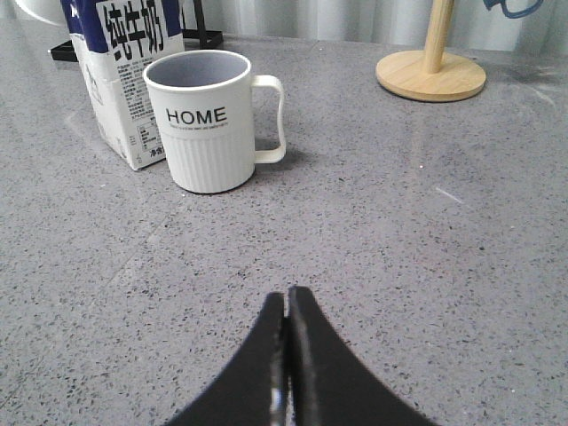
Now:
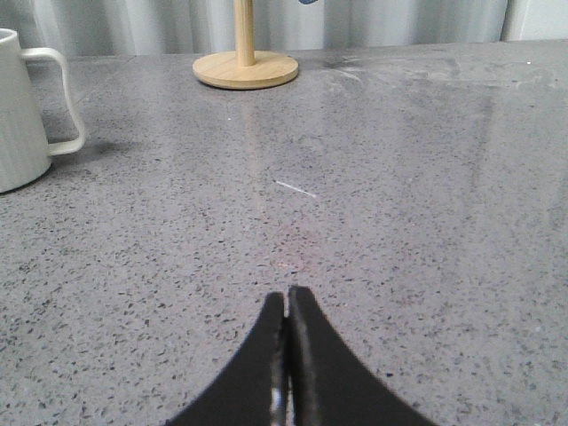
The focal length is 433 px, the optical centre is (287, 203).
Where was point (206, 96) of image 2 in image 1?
[386, 104]
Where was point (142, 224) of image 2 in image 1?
[329, 252]
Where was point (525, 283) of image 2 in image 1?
out of view
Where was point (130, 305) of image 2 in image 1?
hidden
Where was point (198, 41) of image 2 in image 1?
[378, 25]
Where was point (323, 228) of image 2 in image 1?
[497, 298]
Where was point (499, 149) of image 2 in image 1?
out of view
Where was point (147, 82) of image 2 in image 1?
[330, 79]
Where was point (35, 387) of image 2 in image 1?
hidden
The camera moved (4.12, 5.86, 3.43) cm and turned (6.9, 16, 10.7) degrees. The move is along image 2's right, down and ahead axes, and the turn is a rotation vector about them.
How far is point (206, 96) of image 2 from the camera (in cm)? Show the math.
Same point in image 1: (386, 104)
Lens distortion: small
Without the rotation = (386, 104) rotated by (-6.9, -16, -10.7) degrees = (249, 154)
Parallax in y = 154 - 96 = 58 px
Pixels from centre = 154 - 203 = -49 px
Depth = (focal length · move down - pixels from centre · move ahead) / parallax = (433 · 5.86 - (-49) · 3.43) / 58 = (2537.38 - (-168.07)) / 58 = 2705.45 / 58 = 46.6 cm
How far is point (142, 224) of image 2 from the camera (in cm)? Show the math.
Same point in image 1: (329, 252)
Lens distortion: small
Without the rotation = (329, 252) rotated by (-6.9, -16, -10.7) degrees = (221, 309)
Parallax in y = 309 - 224 = 85 px
Pixels from centre = 309 - 203 = 106 px
Depth = (focal length · move down - pixels from centre · move ahead) / parallax = (433 · 5.86 - 106 · 3.43) / 85 = (2537.38 - 363.58) / 85 = 2173.8 / 85 = 25.6 cm
